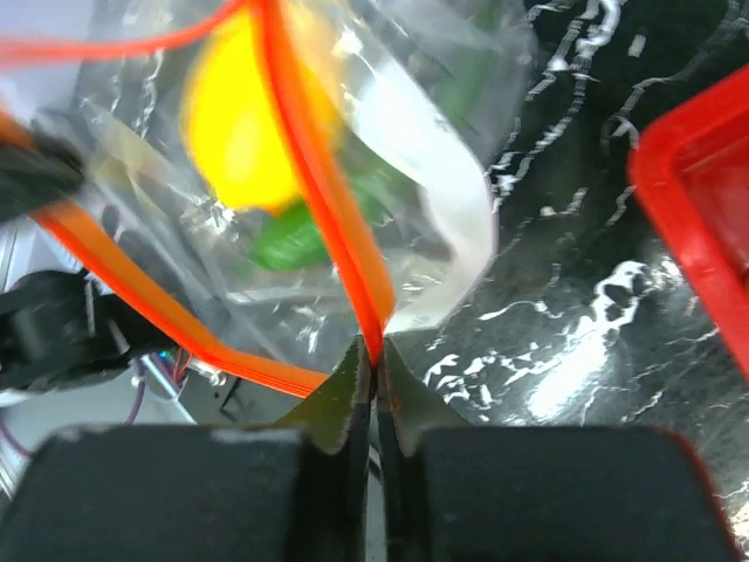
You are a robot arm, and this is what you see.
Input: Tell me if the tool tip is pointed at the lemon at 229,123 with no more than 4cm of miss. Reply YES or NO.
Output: NO
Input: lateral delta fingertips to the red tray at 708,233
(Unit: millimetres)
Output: Right by 127mm
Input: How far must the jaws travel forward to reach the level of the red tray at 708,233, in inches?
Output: 1.7in
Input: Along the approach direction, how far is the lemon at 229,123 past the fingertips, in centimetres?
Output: 8.3cm
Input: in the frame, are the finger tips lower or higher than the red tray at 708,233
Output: Lower
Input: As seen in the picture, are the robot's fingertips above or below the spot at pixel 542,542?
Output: Above
